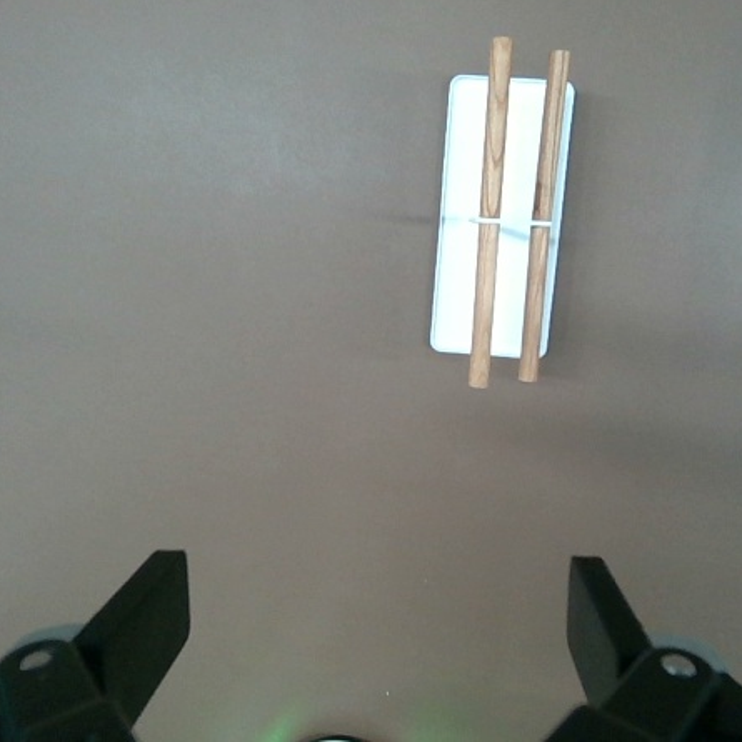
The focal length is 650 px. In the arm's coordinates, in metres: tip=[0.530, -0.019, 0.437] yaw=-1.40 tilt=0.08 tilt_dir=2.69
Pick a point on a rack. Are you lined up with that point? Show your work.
Rack: at (454, 284)
Going straight down, the gripper lands at: (432, 343)
Gap right in the picture: about 0.020 m
Gap up in the picture: about 0.053 m
Picture right, in the arm's axes = (cos(yaw), sin(yaw)) = (cos(-1.40), sin(-1.40)) = (0.170, -0.985)
Picture up, in the arm's axes = (-sin(yaw), cos(yaw)) = (0.985, 0.170)
Move = gap right * picture right + gap up * picture up = 0.020 * (0.170, -0.985) + 0.053 * (0.985, 0.170) = (0.056, -0.011) m
Target = tip + move = (0.530, -0.019) + (0.056, -0.011) = (0.586, -0.030) m
Length of the move = sqrt(0.056^2 + (-0.011)^2) = 0.057 m
Lined up (within 0.02 m)? 0.057 >= 0.02, so no
